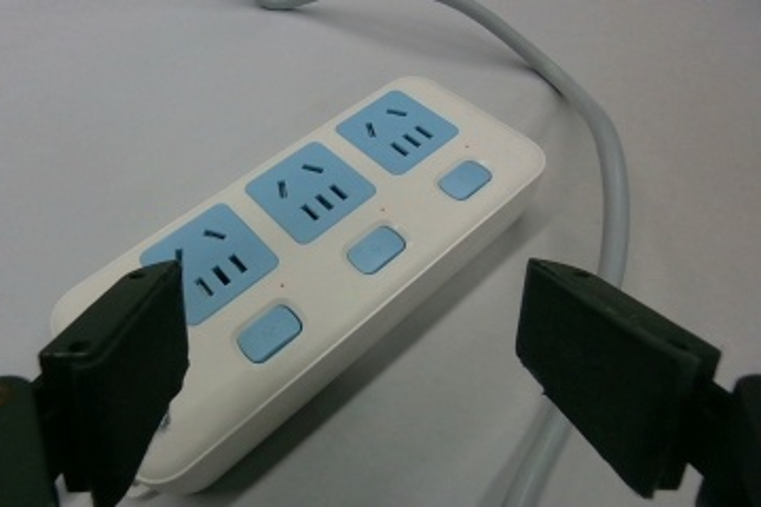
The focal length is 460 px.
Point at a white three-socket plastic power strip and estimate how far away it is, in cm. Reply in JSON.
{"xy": [313, 263], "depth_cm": 14.4}
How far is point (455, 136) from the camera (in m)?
0.171
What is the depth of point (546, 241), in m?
0.179
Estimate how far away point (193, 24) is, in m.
0.276
